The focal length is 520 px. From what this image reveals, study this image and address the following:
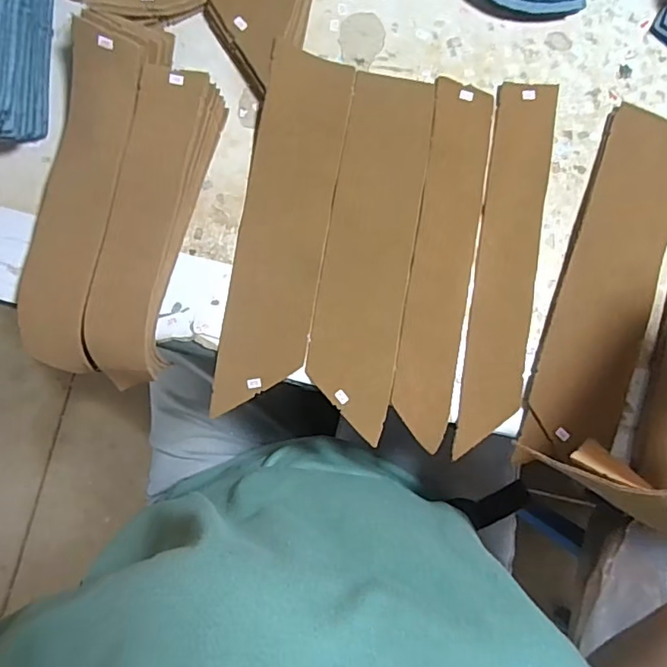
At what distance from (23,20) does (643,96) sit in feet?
1.268

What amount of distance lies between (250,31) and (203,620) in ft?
1.067

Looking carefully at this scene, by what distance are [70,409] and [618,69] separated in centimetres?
117.4

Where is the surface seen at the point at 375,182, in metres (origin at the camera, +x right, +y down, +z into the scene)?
(0.027, -0.096, 0.335)

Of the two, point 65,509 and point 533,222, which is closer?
point 533,222

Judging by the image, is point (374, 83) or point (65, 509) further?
point (65, 509)

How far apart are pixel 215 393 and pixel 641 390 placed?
26.8 cm

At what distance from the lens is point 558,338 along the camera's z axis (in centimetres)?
32.6

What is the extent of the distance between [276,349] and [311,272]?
0.174ft

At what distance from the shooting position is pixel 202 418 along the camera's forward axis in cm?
50.0

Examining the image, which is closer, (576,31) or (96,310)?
(96,310)

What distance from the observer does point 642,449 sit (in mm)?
322

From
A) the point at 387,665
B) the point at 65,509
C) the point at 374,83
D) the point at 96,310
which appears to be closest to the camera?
the point at 387,665

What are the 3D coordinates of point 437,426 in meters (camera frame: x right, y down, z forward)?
(0.066, 0.059, 0.327)

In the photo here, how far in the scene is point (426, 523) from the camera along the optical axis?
284mm

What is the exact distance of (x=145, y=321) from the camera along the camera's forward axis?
1.014ft

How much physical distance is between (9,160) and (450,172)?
283 millimetres

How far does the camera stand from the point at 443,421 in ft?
1.069

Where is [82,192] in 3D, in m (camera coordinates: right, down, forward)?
(-0.154, -0.086, 0.317)

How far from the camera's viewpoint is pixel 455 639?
0.197m

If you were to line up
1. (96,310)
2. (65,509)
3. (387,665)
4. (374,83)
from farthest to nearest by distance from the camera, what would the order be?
(65,509), (374,83), (96,310), (387,665)

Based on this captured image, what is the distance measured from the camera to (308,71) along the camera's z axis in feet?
1.107

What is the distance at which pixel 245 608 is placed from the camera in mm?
183
